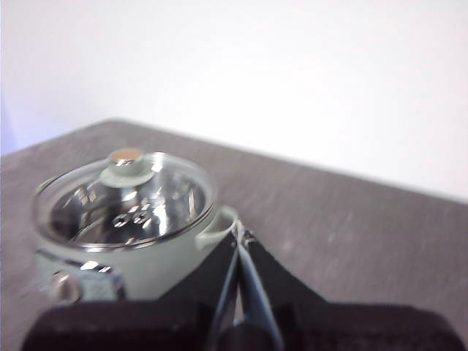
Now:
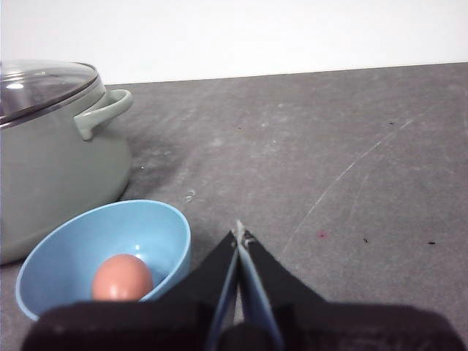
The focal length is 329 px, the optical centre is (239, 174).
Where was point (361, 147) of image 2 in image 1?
[413, 299]
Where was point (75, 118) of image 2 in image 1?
[195, 238]
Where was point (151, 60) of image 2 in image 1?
[245, 132]
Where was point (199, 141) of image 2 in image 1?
[272, 238]
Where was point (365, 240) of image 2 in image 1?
out of view
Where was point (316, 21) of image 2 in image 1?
[402, 144]
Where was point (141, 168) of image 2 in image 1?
hidden
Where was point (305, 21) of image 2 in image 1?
[391, 141]
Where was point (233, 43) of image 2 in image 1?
[321, 140]
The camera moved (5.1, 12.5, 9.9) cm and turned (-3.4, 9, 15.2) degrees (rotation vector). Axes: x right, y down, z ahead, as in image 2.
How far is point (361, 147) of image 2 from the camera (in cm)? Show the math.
Same point in image 1: (413, 299)
Lens distortion: small
Corrected for the turn = (413, 299) rotated by (3.4, -9, -15.2) degrees = (371, 231)
Shift in y = 231 - 147 = 84 px
Pixels from centre = 231 - 174 = 57 px
Depth = (focal length * move down - pixels from centre * move ahead) / shift = (329 * 12.5 - 57 * 9.9) / 84 = (4112.5 - 564.3) / 84 = 3548.2 / 84 = 42.2 cm
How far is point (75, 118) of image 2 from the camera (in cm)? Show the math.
Same point in image 1: (195, 238)
Lens distortion: small
Corrected for the turn = (195, 238) rotated by (3.4, -9, -15.2) degrees = (159, 236)
Shift in y = 236 - 118 = 118 px
Pixels from centre = 236 - 174 = 62 px
Depth = (focal length * move down - pixels from centre * move ahead) / shift = (329 * 12.5 - 62 * 9.9) / 118 = (4112.5 - 613.8) / 118 = 3498.7 / 118 = 29.6 cm
